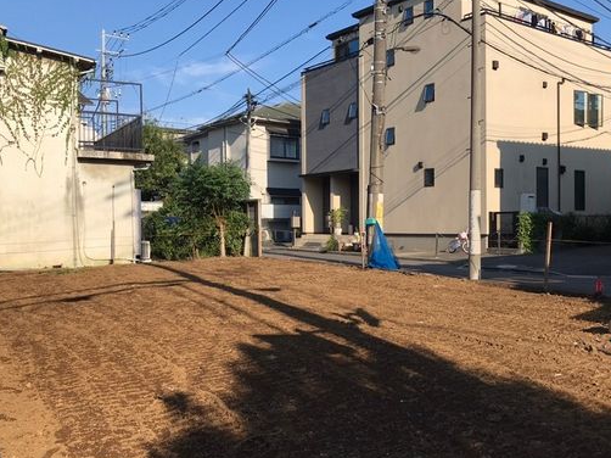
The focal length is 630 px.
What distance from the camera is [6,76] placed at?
16668 mm

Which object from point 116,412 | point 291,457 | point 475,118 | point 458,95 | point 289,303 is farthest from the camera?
point 458,95

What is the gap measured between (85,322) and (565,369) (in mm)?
6244

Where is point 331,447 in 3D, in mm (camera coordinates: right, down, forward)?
(177, 1476, 4239)

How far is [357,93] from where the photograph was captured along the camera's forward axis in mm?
30859

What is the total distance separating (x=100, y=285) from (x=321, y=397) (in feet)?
28.5

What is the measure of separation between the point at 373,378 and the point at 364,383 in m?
0.17

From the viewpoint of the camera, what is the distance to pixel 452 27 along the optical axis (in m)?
25.6

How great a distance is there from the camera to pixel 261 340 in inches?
292

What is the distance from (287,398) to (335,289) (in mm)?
6736

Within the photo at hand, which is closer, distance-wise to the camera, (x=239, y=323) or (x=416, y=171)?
(x=239, y=323)

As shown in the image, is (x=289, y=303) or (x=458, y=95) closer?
(x=289, y=303)

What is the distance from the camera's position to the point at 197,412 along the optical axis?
4977 mm

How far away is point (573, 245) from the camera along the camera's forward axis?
2425 centimetres

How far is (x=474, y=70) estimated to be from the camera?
14841mm

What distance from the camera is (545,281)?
37.7 ft

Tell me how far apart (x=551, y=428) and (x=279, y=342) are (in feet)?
11.5

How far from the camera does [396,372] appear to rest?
19.5 feet

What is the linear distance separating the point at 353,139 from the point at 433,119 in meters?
5.59

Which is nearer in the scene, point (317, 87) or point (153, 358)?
point (153, 358)

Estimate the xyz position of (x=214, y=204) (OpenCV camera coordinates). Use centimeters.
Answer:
(-295, -81, 2068)

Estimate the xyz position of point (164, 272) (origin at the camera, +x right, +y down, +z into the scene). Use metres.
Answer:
(-3.35, 1.03, 15.17)

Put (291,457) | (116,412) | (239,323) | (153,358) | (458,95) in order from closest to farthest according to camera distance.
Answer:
(291,457) < (116,412) < (153,358) < (239,323) < (458,95)
